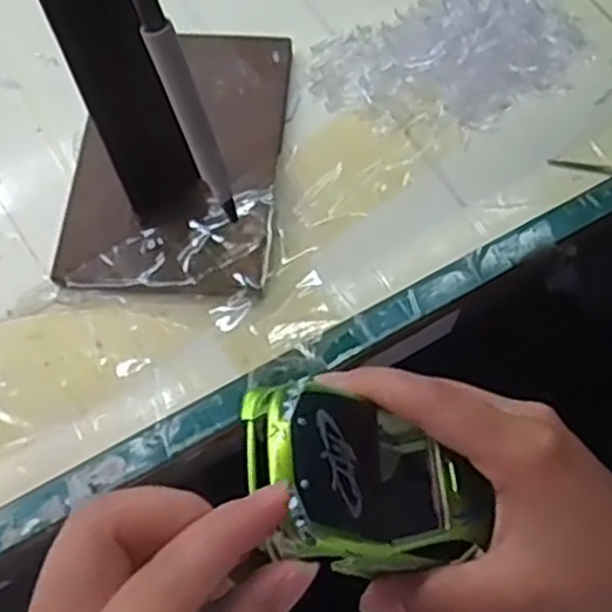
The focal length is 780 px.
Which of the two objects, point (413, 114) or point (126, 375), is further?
point (413, 114)

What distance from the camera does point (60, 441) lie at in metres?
0.345

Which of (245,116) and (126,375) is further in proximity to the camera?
(245,116)

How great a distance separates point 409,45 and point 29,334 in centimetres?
24.3

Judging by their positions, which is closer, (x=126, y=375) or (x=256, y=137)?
(x=126, y=375)

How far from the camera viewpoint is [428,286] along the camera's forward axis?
36.9 cm

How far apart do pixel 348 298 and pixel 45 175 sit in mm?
169

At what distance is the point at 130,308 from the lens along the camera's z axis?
1.211 feet

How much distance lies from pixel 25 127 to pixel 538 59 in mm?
270

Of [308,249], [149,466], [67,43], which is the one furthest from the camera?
[308,249]

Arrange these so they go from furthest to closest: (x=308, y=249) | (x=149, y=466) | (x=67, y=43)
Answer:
(x=308, y=249)
(x=149, y=466)
(x=67, y=43)

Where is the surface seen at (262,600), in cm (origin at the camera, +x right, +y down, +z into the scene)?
(-1.1, 7.3, 19.2)

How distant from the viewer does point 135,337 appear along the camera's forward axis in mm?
363

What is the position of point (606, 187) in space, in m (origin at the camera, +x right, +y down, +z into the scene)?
(0.150, -0.059, 0.388)

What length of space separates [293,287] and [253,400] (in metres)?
0.140

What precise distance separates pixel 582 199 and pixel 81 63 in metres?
0.242

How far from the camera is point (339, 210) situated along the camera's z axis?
386 millimetres

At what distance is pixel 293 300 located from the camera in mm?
368

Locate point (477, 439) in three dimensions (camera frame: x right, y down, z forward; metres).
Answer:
(0.055, 0.042, 0.246)

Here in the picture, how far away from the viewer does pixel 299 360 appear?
1.168 ft

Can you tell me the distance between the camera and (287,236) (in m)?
0.383

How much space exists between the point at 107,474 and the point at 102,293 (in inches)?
3.37

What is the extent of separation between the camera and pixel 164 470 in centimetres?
33.8
